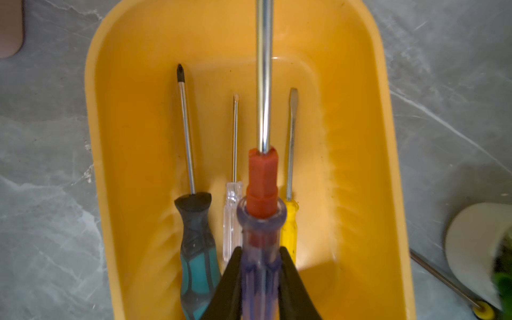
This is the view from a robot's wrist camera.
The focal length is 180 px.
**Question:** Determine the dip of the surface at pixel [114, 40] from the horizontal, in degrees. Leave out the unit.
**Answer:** 75

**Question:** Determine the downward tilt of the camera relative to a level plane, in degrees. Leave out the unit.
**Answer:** 88

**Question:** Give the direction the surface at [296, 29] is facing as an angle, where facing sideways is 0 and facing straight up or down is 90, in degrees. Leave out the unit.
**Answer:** 5

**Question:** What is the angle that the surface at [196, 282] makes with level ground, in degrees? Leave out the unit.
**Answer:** 8

